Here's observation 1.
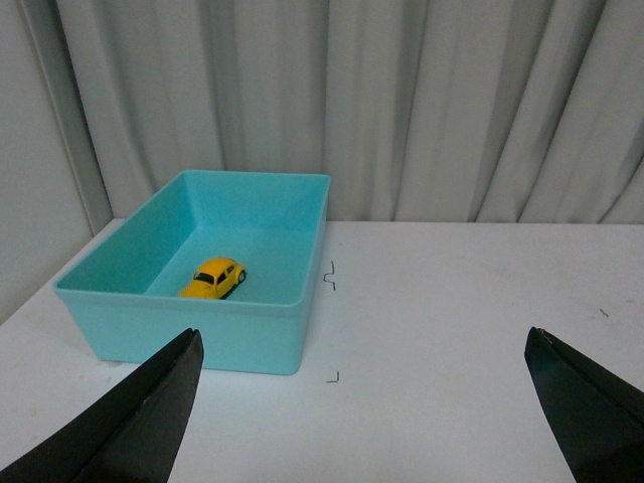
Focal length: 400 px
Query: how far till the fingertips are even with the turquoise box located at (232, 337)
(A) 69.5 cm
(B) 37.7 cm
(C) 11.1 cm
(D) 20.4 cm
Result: D
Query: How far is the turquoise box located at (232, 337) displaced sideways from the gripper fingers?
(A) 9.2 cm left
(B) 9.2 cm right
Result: A
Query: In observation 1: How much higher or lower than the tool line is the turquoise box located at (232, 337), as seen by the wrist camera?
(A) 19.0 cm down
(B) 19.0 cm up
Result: A
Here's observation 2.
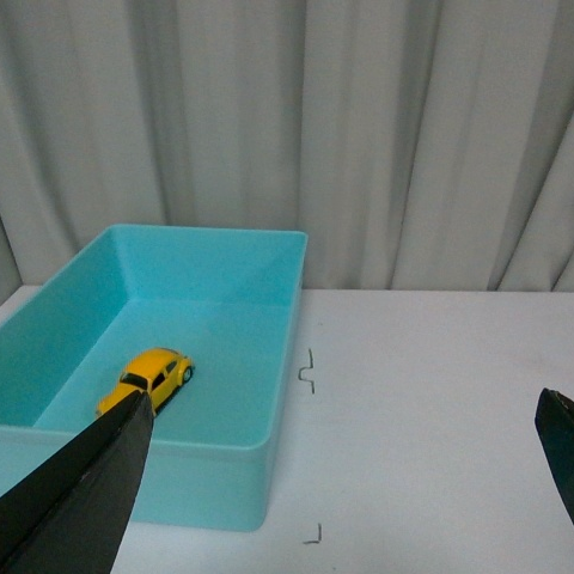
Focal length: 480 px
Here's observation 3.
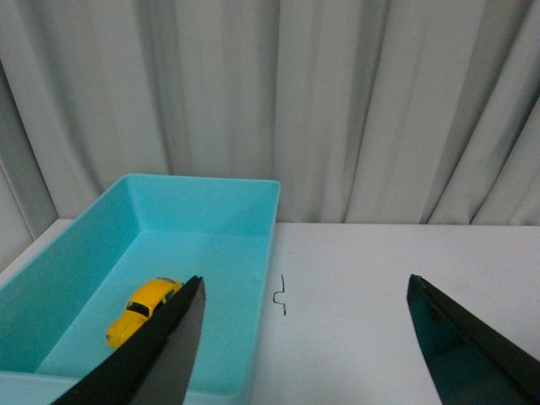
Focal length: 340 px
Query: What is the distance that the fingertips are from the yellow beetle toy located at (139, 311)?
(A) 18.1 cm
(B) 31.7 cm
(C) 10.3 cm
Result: B
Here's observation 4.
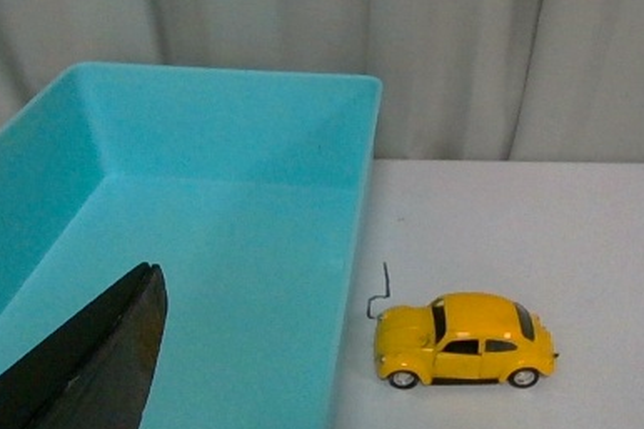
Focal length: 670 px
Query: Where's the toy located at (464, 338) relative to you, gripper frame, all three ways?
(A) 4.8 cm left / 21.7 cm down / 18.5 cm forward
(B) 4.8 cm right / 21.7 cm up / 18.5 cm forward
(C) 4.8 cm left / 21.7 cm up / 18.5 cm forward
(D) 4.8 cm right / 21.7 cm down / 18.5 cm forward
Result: D
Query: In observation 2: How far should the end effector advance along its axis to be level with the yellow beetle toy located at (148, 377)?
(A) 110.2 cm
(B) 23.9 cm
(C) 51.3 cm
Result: B
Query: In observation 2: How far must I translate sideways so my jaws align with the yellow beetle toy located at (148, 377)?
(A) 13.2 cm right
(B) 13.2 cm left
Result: B
